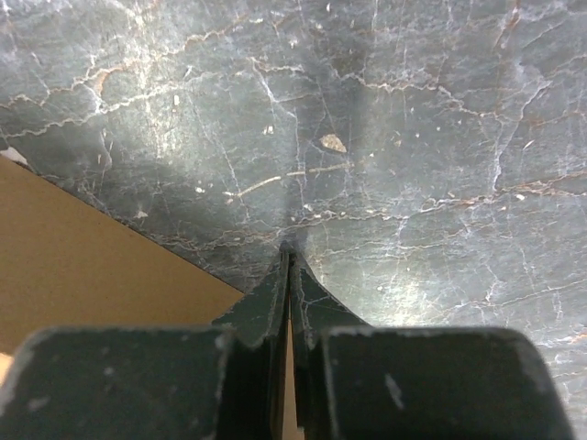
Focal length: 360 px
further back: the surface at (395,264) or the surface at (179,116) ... surface at (395,264)
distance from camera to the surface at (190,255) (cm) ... 15
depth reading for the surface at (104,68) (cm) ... 11
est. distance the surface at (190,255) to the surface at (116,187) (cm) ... 4
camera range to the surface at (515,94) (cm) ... 11
